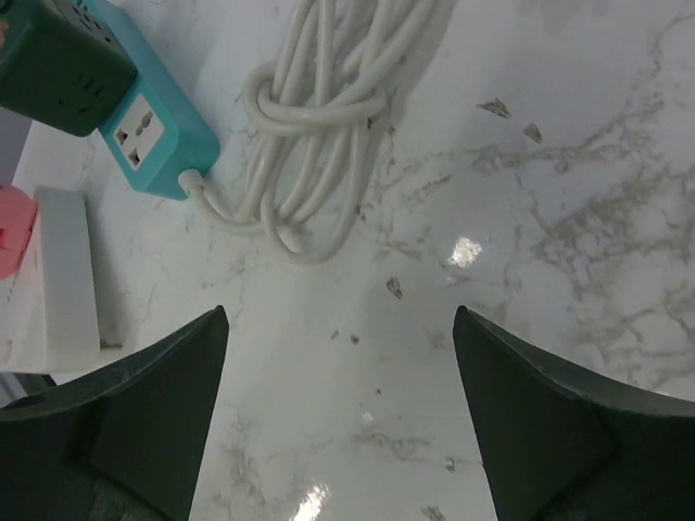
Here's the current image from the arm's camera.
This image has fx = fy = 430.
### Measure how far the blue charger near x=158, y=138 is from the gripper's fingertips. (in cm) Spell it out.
sixteen centimetres

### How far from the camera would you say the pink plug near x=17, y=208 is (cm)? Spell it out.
twenty-seven centimetres

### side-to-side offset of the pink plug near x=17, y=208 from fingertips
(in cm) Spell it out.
left: twenty-one centimetres

